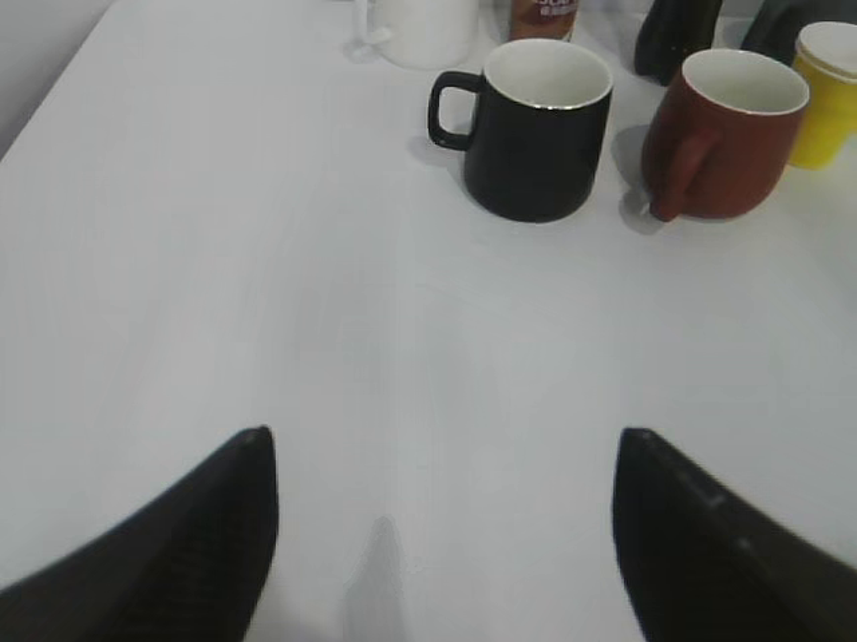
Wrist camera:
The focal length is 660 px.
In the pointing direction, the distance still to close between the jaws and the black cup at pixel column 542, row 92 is 36.9cm.
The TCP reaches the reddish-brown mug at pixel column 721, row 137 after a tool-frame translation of 17.1cm to the right, 2.4cm up and 30.9cm forward.
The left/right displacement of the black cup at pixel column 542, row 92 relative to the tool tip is 7.2cm to the right.
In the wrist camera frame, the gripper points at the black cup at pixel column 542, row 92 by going up.
